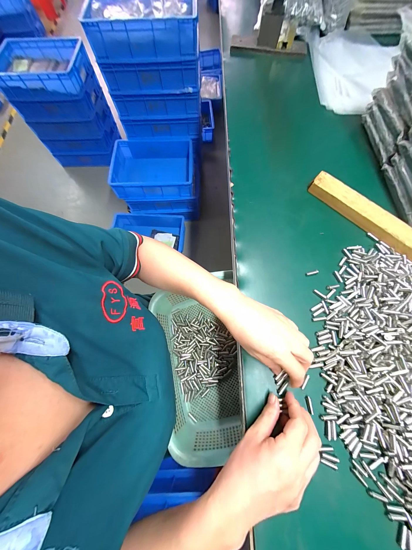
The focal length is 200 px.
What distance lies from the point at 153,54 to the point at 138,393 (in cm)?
111.2

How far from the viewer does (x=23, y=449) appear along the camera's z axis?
0.133 m

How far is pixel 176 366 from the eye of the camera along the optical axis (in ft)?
1.345

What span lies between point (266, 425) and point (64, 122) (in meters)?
1.613

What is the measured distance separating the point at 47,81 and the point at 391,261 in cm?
152.3

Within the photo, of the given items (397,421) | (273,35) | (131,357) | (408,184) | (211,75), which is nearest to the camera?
(131,357)

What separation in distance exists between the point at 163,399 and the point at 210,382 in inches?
7.81

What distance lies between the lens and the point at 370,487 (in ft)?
0.795

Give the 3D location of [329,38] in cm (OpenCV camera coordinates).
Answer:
(34.4, -65.9, 55.3)

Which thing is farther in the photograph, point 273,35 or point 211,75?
point 211,75

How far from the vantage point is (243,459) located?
21.5 centimetres

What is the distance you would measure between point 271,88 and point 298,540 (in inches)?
36.14

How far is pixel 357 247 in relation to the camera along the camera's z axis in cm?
34.9

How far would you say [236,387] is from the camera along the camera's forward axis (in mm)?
395

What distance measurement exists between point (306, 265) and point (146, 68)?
3.321 ft

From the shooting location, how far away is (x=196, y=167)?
1.147 m

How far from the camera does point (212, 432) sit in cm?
36.3

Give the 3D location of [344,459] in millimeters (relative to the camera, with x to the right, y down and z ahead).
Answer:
(177, 235, 253)

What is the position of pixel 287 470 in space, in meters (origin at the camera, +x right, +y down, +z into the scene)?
(0.084, 0.200, 0.203)

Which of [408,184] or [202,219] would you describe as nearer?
[408,184]

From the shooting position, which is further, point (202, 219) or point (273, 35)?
point (202, 219)

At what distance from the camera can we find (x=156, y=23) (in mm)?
668

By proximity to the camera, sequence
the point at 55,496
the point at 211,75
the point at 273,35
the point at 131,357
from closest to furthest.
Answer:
the point at 55,496
the point at 131,357
the point at 273,35
the point at 211,75
